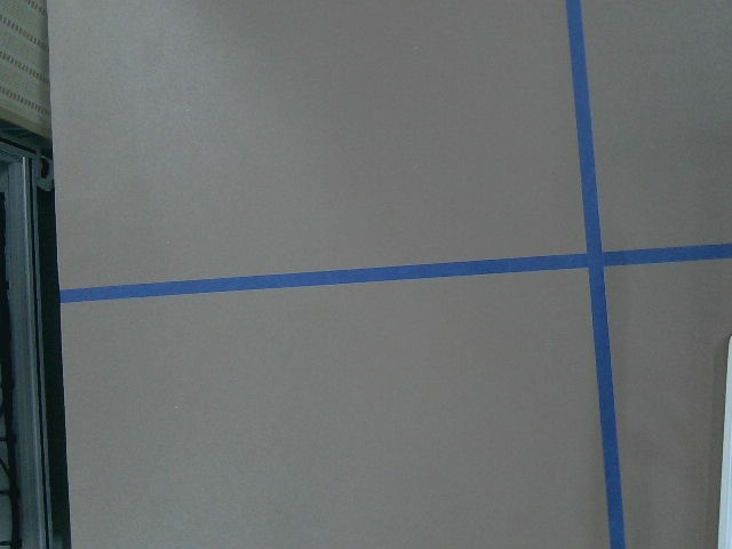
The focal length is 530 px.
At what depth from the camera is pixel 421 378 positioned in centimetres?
37.8

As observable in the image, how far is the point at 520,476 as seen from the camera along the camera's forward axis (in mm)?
368

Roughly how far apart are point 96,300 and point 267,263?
0.445 ft

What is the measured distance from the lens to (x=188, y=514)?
1.288ft

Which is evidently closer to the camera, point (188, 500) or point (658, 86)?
point (658, 86)

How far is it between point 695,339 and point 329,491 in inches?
10.77

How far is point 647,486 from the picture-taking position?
358 millimetres

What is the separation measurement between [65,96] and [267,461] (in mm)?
321

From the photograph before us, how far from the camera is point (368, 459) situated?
38.0cm

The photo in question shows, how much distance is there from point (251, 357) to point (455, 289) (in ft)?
0.515

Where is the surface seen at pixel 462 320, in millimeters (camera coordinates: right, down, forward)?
(68, 31, 376)

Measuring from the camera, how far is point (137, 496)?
397 millimetres

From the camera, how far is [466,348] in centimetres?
37.5

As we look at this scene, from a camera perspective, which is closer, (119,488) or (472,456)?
(472,456)

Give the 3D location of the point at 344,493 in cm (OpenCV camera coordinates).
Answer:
(-1.6, 15.5, 38.1)

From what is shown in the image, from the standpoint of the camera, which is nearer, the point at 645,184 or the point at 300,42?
the point at 645,184

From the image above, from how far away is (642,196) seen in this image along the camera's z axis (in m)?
0.365

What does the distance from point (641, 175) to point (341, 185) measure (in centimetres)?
20.8

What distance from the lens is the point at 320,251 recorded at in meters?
0.389

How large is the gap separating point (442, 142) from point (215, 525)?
324 mm

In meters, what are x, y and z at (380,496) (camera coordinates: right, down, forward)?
(0.010, 0.156, 0.378)
